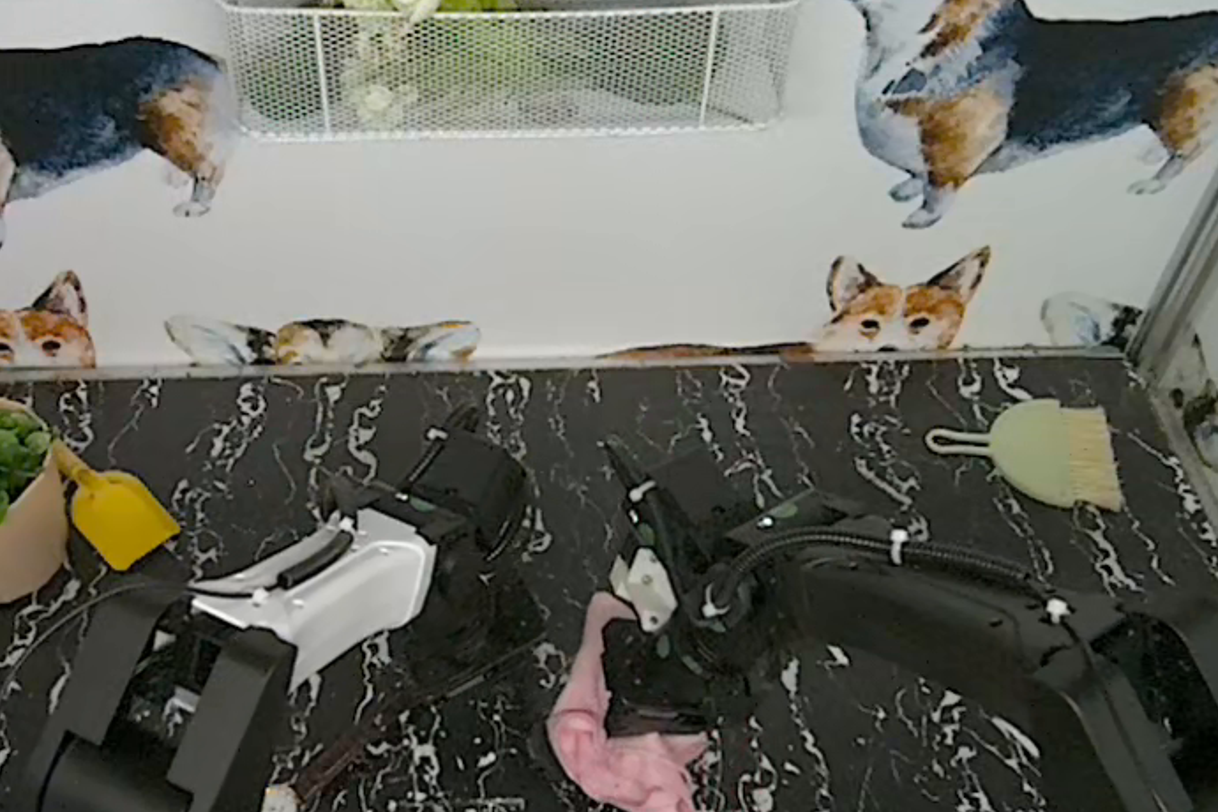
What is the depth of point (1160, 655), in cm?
57.6
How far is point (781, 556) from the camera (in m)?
0.704
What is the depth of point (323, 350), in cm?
127.1
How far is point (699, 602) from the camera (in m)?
0.748
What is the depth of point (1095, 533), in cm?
112.0
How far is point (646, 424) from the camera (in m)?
1.206
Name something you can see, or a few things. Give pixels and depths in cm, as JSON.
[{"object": "yellow toy shovel", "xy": [124, 525], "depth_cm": 111.8}]
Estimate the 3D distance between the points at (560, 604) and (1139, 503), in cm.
51.9
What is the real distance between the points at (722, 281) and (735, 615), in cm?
55.9
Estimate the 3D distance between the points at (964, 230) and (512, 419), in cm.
43.8
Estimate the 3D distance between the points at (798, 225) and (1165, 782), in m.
0.734
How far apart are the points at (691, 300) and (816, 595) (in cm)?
59.1
